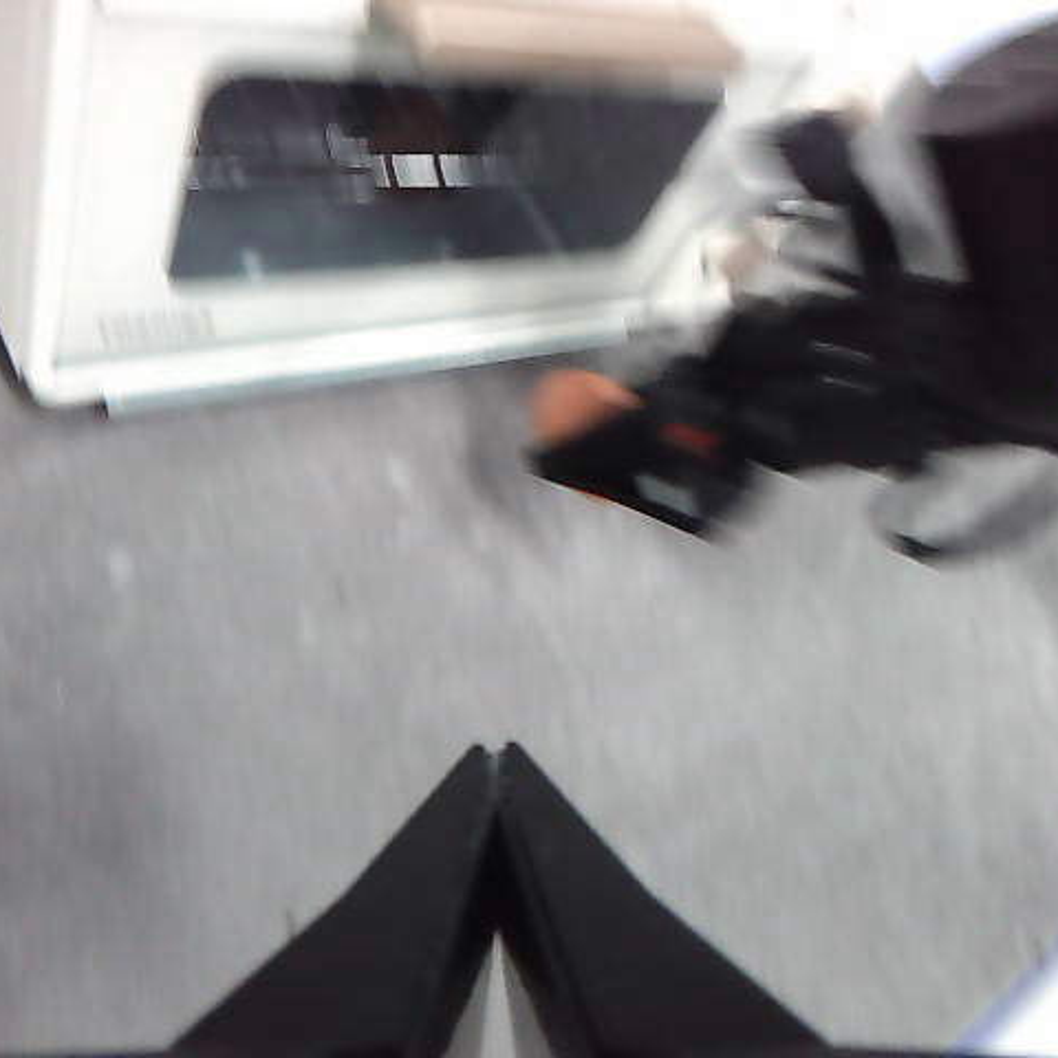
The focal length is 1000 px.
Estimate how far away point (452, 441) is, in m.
0.46
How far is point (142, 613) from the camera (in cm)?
35.3
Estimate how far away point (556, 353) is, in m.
0.53
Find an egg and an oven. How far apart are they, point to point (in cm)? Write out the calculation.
Egg: at (585, 411), depth ≈ 38.9 cm
Oven: at (87, 245), depth ≈ 30.7 cm
Gap in the image plane ≈ 16.5 cm
Depth gap = 38.9 - 30.7 = 8.2 cm
Straight-line distance = sqrt(gap in the image plane^2 + depth gap^2) = sqrt(16.5^2 + 8.2^2) = 18.4 cm
